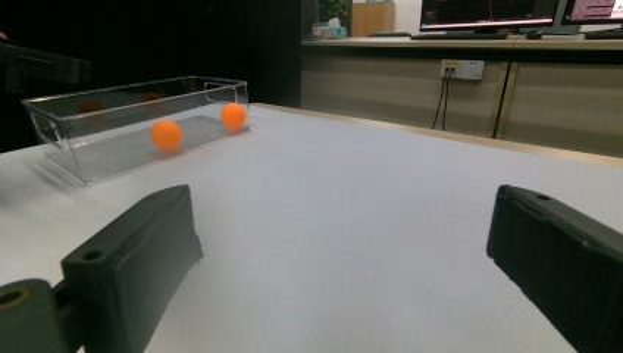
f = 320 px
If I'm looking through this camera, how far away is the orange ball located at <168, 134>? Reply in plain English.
Relative to the camera, the orange ball located at <168, 134> sits at a depth of 40.8 centimetres.
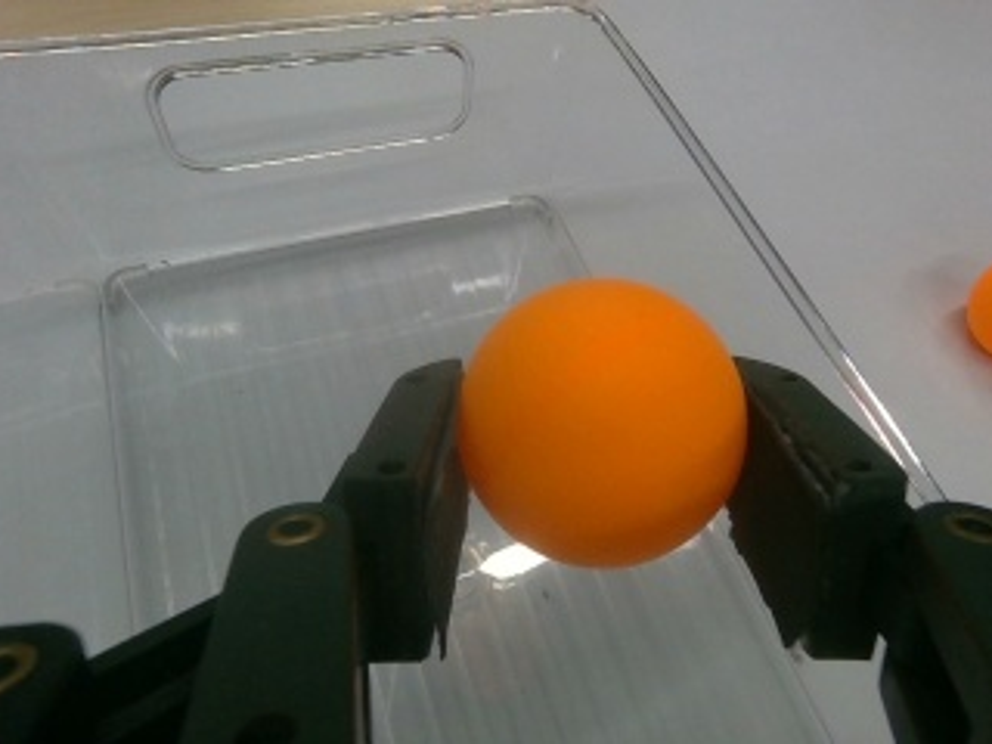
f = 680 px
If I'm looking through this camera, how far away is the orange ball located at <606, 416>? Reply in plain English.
Relative to the camera, the orange ball located at <606, 416> sits at a depth of 6.9 centimetres.
